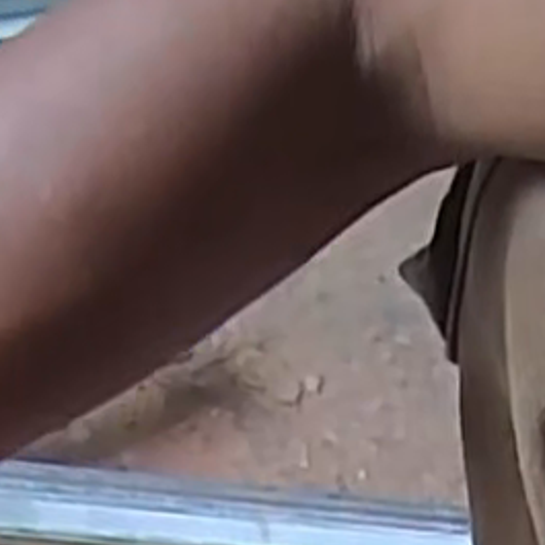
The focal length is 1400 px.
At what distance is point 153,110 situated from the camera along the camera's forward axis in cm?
25.9

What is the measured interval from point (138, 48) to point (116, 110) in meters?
0.013

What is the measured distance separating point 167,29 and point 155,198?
0.106 ft

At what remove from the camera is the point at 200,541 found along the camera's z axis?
64.1 centimetres

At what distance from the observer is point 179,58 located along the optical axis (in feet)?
0.853

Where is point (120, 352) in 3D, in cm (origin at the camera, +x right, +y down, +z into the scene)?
(-3.2, 1.7, 29.7)

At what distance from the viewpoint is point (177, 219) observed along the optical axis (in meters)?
0.268

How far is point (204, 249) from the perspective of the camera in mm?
283

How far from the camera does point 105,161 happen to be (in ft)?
0.856

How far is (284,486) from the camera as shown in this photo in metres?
0.677

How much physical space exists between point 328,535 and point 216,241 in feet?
1.289

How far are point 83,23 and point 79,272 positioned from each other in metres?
0.049

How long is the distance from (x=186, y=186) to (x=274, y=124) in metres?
0.020

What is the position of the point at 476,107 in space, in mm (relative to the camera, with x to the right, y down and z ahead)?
(37, -30, 252)

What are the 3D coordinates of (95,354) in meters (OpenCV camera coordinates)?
(-0.037, 0.017, 0.293)

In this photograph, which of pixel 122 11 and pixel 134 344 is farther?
pixel 134 344

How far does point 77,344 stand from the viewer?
0.939 feet

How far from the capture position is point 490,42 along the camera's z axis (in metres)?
0.241

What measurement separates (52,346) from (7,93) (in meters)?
0.051
